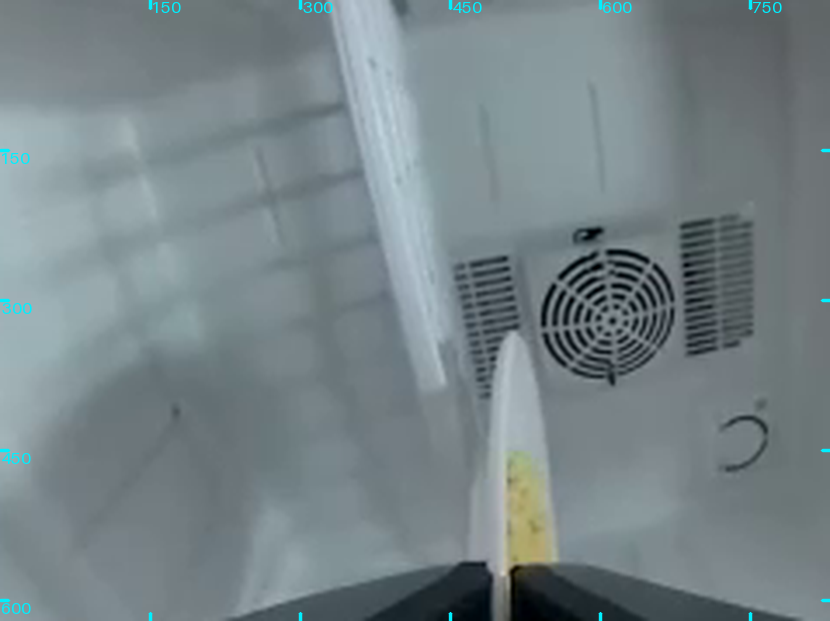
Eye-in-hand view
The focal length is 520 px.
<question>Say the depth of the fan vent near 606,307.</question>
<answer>299 mm.</answer>
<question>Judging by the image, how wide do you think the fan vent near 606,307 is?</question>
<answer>82 mm.</answer>
